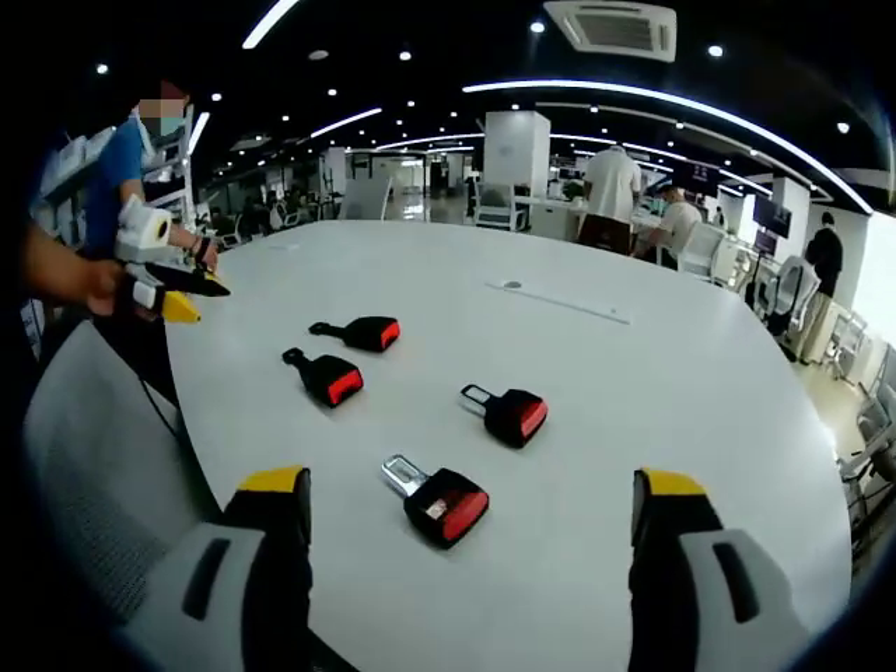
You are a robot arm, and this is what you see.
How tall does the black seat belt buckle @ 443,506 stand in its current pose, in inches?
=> 1.2
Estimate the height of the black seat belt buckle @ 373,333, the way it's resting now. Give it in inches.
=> 1.3
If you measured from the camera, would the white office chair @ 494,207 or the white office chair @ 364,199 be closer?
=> white office chair @ 364,199
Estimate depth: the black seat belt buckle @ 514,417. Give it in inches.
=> 10.0
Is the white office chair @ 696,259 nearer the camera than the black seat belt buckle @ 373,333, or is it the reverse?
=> black seat belt buckle
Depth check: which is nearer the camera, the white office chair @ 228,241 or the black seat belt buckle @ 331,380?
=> black seat belt buckle
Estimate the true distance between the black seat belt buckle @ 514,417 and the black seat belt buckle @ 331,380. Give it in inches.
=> 7.5
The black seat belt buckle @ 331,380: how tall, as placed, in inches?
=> 1.3
